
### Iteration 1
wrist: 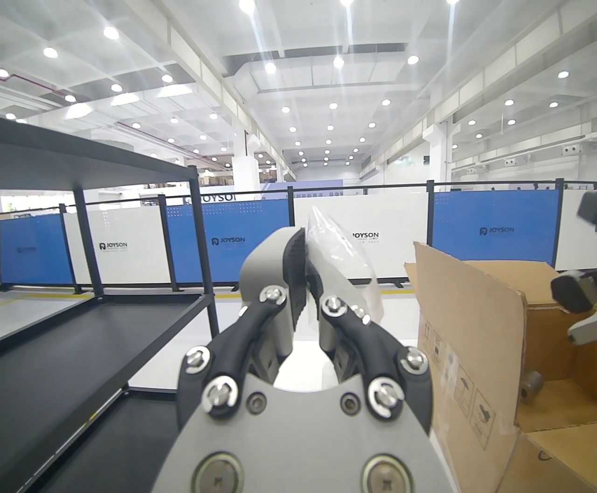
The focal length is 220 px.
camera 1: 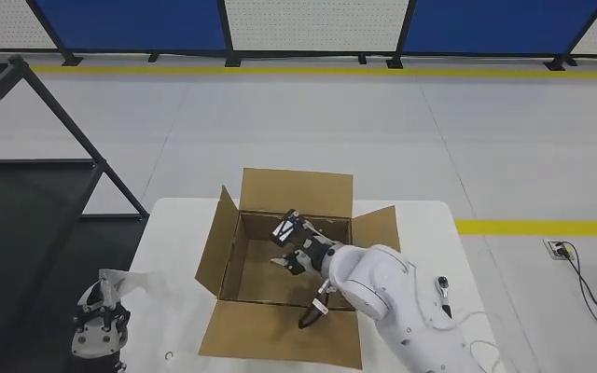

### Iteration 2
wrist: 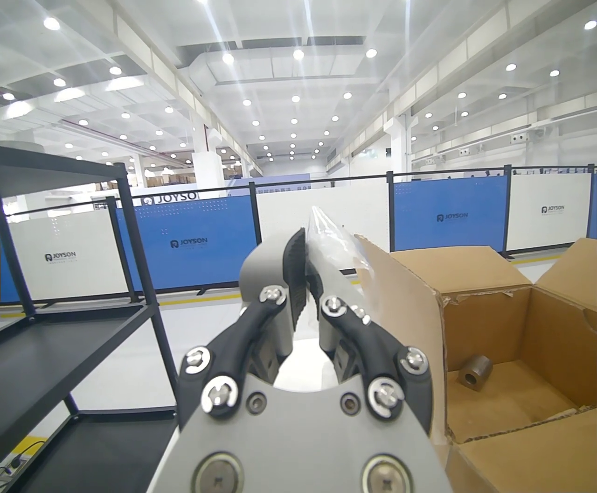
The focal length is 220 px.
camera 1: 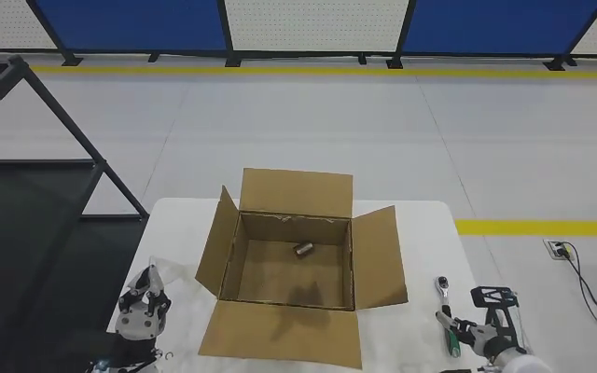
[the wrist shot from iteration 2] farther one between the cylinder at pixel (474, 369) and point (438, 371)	cylinder at pixel (474, 369)
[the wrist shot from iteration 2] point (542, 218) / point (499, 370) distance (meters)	3.38
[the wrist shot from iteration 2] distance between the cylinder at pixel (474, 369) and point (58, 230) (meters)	3.45
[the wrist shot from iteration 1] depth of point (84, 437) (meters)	0.54
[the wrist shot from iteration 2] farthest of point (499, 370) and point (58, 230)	point (58, 230)
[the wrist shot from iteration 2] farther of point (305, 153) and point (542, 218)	point (305, 153)
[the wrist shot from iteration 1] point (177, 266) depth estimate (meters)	2.59
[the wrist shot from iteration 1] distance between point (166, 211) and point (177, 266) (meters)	0.66
